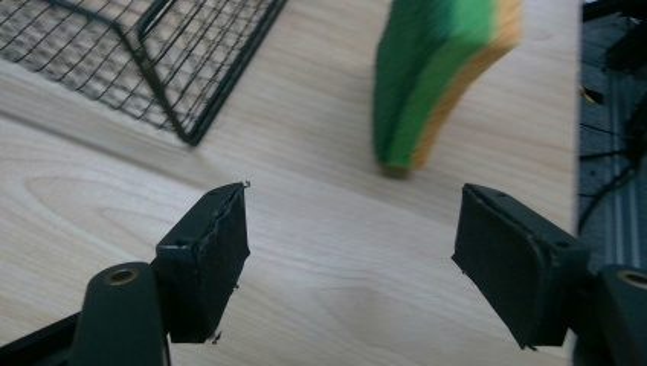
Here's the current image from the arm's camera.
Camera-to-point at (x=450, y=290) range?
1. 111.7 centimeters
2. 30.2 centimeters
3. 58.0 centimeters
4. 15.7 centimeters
4
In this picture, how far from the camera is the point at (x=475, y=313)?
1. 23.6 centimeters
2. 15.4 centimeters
2
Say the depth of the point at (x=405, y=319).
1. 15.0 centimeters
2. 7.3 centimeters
1
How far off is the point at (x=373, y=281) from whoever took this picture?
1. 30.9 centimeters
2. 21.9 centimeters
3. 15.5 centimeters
3
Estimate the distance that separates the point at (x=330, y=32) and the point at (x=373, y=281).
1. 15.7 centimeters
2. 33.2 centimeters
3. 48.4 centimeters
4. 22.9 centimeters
1
